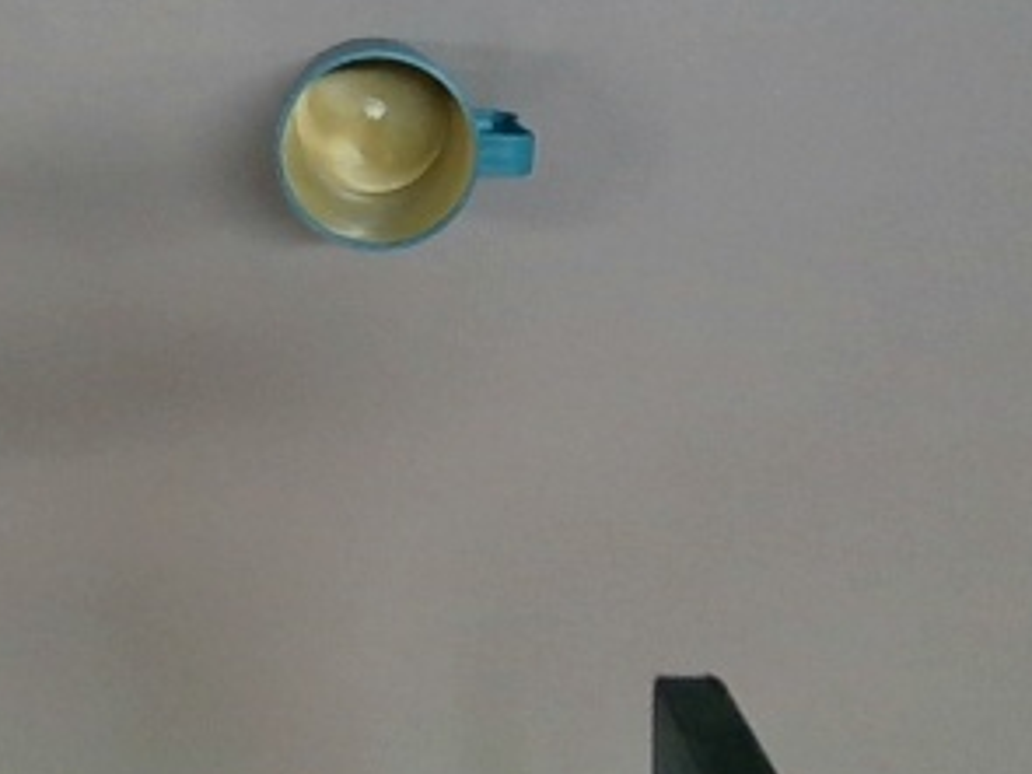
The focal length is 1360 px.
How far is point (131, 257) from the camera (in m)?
0.656
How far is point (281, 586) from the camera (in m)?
0.694
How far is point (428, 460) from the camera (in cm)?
67.6
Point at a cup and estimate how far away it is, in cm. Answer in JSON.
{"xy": [386, 152], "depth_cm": 63.8}
